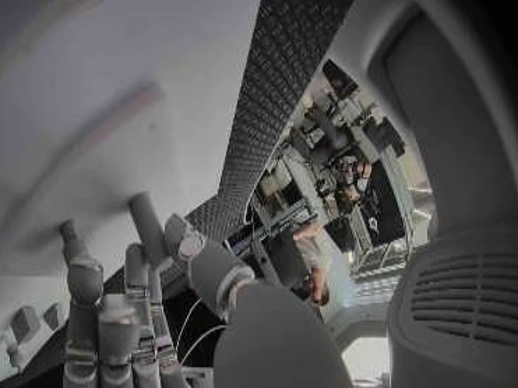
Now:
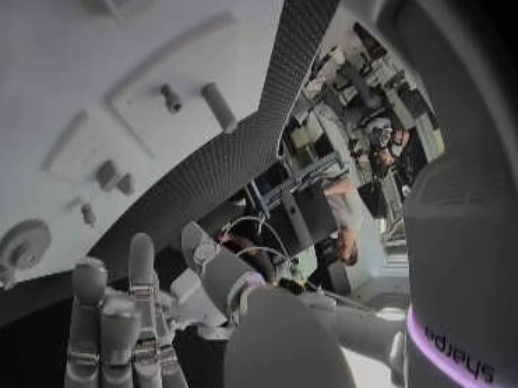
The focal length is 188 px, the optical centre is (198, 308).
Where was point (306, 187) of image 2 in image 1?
[276, 235]
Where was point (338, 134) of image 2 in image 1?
[306, 177]
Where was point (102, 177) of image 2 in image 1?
[18, 329]
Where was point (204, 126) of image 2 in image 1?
hidden
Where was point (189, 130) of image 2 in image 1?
[124, 240]
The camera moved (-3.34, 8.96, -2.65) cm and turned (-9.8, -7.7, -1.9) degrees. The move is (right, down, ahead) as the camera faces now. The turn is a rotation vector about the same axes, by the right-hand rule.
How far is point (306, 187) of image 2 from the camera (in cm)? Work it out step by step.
Match in image 1: (276, 235)
Lens distortion: too large to triangulate
Depth ≈ 108.8 cm
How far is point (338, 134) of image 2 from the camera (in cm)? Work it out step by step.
Match in image 1: (306, 177)
Lens distortion: too large to triangulate
Depth ≈ 189.7 cm
